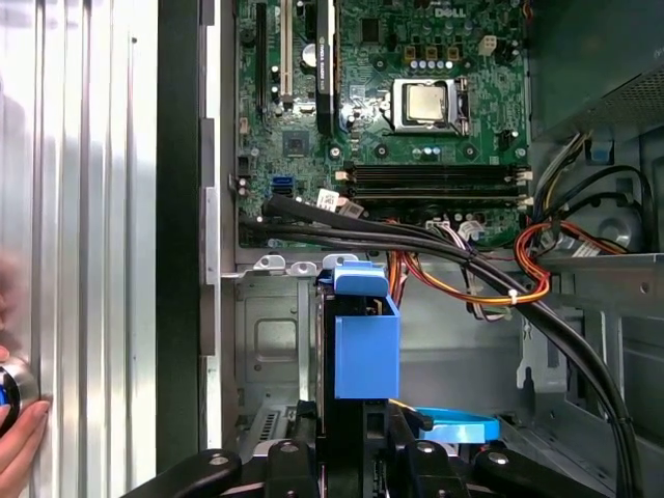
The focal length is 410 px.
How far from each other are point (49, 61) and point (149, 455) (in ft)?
1.16

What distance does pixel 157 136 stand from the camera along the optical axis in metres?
0.18

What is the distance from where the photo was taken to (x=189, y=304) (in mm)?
178

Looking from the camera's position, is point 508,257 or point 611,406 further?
point 508,257

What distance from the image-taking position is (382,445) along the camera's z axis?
0.13 metres

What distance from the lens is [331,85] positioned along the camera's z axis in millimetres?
275

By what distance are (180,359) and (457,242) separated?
0.20m

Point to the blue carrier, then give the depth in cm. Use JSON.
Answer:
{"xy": [366, 348], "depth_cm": 12.2}

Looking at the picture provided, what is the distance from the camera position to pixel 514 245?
31.6cm

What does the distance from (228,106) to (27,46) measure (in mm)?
203

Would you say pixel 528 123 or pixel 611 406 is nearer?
pixel 611 406

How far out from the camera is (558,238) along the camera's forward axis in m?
0.31

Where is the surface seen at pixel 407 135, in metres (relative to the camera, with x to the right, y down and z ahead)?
(0.063, -0.100, 0.344)

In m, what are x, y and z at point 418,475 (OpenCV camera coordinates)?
(0.019, 0.050, 0.092)

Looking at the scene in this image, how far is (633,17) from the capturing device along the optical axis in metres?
0.24

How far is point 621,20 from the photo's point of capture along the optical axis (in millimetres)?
249

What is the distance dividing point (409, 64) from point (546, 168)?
0.490 feet

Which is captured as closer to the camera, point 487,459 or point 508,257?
point 487,459
